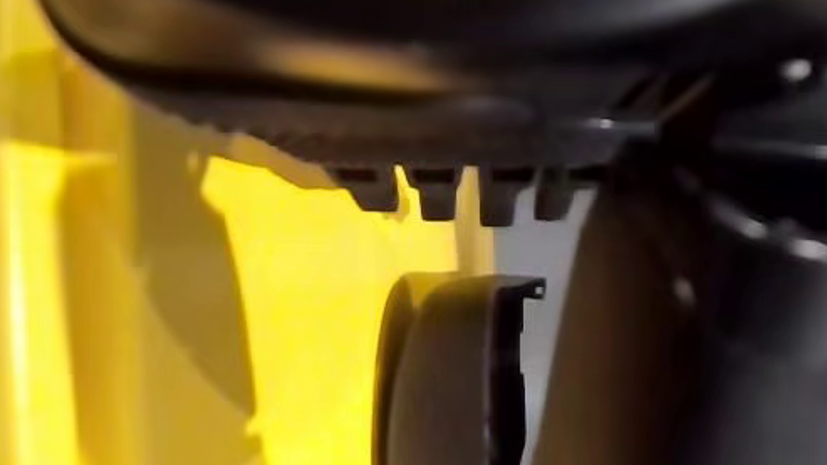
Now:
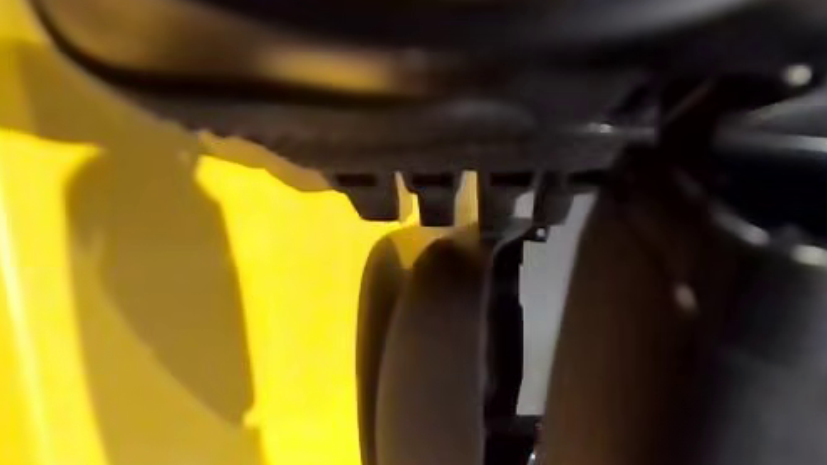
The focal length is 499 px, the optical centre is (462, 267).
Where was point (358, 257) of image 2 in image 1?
[374, 317]
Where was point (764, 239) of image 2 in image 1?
on the gripper
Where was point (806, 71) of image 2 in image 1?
on the gripper
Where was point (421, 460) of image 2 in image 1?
out of view
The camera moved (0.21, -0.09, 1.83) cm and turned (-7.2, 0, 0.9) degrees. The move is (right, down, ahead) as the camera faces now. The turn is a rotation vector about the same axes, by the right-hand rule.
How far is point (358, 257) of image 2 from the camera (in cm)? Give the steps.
Match in image 1: (374, 317)
Lens distortion: small
With the camera's turn undone = (374, 317) rotated by (7.2, 0, -0.9) degrees = (375, 255)
Disparity in x = 375 − 358 = 17 px
Pixels from centre = 375 − 462 = -87 px
Depth = (focal length × move right − pixels from centre × move ahead) / disparity = (499 × 0.21 − (-87) × 1.83) / 17 = (104.79 − (-159.21)) / 17 = 264 / 17 = 15.5 cm
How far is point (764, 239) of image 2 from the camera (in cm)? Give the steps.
Match in image 1: it moves with the camera, so can't triangulate
Depth ≈ 4.5 cm
